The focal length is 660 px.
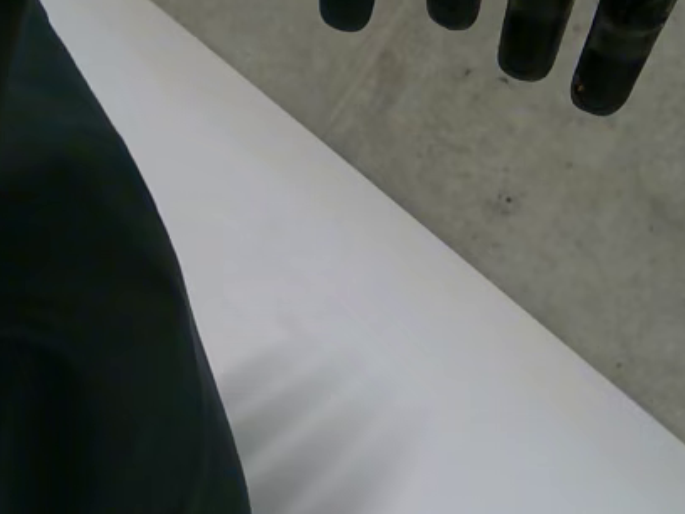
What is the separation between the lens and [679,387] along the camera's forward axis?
0.637 m

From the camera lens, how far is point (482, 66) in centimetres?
66.7

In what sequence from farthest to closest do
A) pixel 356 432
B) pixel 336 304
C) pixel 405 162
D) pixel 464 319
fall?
pixel 405 162
pixel 464 319
pixel 336 304
pixel 356 432

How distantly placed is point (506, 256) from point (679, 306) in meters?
0.167

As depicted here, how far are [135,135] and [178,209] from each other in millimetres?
94

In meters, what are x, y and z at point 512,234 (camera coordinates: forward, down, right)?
(0.682, -0.023, 0.174)

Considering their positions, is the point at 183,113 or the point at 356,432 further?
the point at 183,113

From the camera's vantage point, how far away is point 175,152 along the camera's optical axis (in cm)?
51.1

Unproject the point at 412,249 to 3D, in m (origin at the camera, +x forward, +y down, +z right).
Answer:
(0.636, -0.007, 0.066)

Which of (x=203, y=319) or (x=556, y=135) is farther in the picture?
(x=556, y=135)

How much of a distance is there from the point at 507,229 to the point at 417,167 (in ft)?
0.381

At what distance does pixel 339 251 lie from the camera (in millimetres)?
532

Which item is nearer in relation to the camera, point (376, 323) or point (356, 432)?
point (356, 432)

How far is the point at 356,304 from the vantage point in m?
0.472

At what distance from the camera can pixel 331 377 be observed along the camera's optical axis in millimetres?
378

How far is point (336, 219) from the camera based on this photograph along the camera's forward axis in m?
0.584

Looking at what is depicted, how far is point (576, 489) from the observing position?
44.0 cm

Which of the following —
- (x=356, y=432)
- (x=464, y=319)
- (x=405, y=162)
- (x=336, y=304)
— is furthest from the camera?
(x=405, y=162)

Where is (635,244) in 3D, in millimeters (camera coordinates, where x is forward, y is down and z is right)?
(633, -12, 278)

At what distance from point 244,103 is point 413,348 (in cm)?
36.2

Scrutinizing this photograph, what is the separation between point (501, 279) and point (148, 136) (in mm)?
385

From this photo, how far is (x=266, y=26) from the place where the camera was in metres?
0.764

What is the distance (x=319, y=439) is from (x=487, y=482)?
0.118 metres
